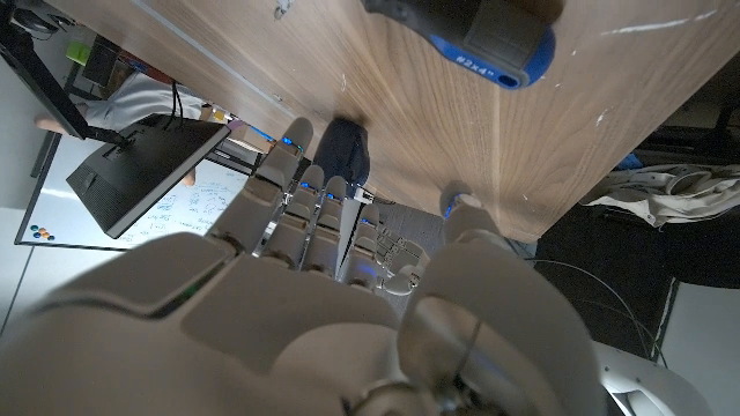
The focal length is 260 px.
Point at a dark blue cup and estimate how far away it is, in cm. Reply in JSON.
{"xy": [345, 146], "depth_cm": 38.7}
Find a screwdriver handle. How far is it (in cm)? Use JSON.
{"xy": [486, 34], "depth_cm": 13.2}
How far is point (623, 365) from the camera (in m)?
0.506
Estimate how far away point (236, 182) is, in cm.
228.4
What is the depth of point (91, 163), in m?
0.796
